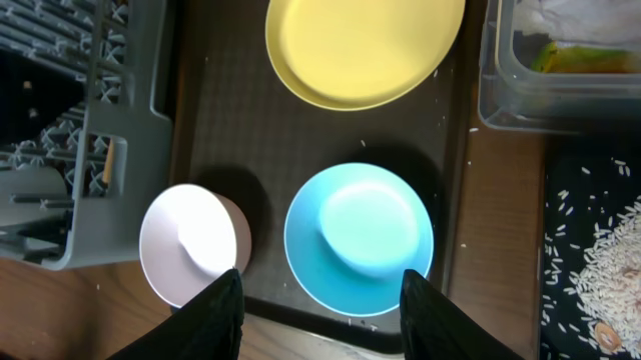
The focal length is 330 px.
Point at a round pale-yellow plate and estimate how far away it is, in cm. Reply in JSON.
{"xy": [357, 49], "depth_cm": 31.1}
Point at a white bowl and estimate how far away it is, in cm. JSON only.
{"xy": [194, 231], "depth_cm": 36.0}
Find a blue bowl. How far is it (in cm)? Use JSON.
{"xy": [359, 236], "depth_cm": 30.1}
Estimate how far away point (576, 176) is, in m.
0.245
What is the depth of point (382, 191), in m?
0.294
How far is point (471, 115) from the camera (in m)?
0.276
